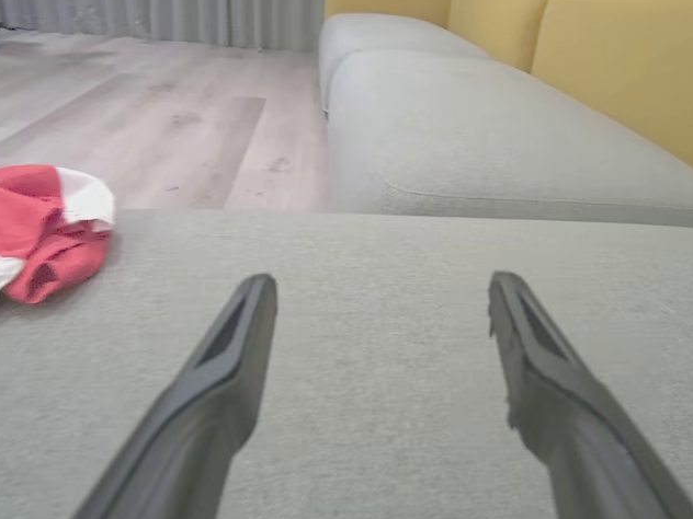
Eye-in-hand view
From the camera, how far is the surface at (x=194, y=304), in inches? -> 13.1 in.
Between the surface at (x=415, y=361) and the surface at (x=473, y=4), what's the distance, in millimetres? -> Best guess: 2286 mm.
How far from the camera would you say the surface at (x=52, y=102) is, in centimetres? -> 205.1 cm.
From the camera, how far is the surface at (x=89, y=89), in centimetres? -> Looks like 227.1 cm.
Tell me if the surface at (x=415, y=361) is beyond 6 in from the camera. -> yep
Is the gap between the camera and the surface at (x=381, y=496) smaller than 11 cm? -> nope
